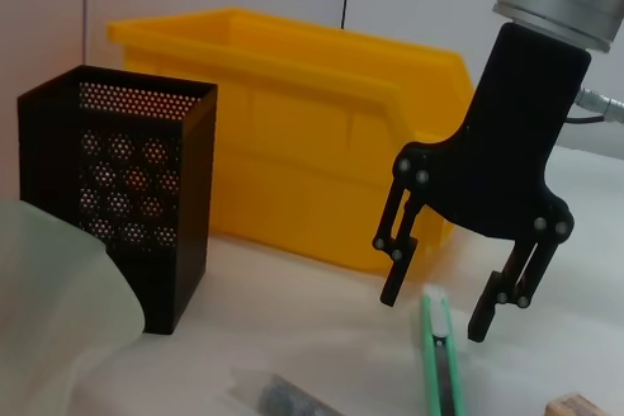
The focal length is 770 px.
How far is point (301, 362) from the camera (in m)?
0.367
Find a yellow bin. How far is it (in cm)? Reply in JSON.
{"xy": [320, 105], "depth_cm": 42.9}
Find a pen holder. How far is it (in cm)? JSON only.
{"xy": [117, 143], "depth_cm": 34.0}
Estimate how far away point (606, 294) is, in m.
0.487
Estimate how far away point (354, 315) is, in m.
0.416
